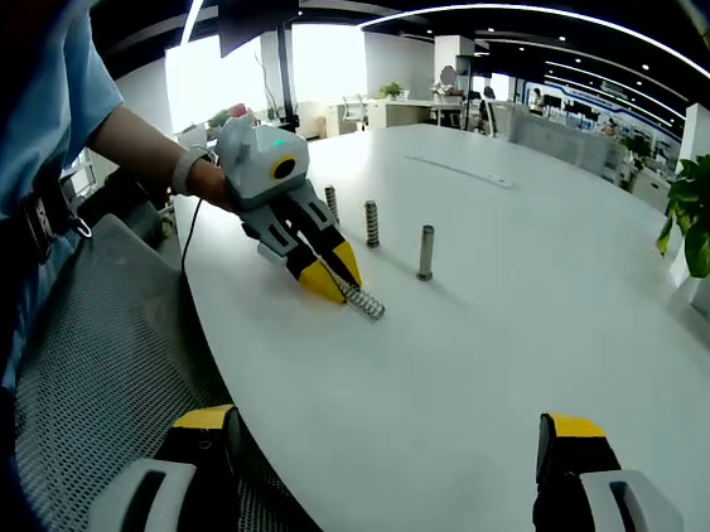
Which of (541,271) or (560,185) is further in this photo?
(560,185)

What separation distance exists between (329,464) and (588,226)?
1.743 ft

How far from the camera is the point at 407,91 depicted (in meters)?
3.507

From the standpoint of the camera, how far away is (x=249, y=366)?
0.677 feet

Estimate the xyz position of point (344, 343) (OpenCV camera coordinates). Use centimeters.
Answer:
(-0.9, 6.5, 21.8)

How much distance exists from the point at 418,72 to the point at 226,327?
18.254ft

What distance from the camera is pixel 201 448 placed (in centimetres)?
6.3

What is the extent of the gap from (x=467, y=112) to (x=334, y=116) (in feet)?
7.050

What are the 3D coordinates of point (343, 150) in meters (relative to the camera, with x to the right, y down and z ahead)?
(-0.040, -0.350, 0.758)

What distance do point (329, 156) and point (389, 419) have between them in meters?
0.697

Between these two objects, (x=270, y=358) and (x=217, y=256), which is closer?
(x=270, y=358)

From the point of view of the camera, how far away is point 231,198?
24.1 cm

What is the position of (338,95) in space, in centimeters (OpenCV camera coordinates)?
(-36.4, -303.9, 404.4)

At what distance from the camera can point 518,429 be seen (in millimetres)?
136

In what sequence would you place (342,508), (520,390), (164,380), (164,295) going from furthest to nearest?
(164,295) → (164,380) → (520,390) → (342,508)

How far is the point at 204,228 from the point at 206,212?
0.292 feet

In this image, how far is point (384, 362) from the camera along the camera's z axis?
20.0 centimetres

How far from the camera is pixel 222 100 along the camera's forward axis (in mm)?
3167

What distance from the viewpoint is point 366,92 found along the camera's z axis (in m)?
4.127

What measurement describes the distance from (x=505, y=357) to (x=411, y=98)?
5367 millimetres

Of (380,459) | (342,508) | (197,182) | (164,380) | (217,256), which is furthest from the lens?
(217,256)

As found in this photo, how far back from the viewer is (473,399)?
16.3 centimetres

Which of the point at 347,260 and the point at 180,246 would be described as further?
the point at 180,246
